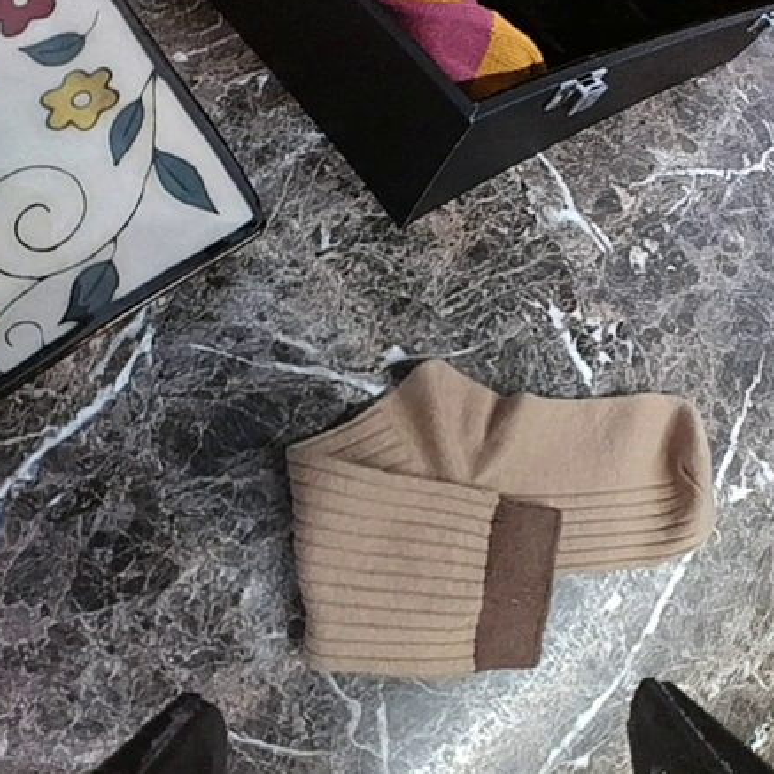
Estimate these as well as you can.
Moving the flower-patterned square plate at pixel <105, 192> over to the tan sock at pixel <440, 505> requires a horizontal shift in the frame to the right.
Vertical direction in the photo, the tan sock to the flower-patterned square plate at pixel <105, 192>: up.
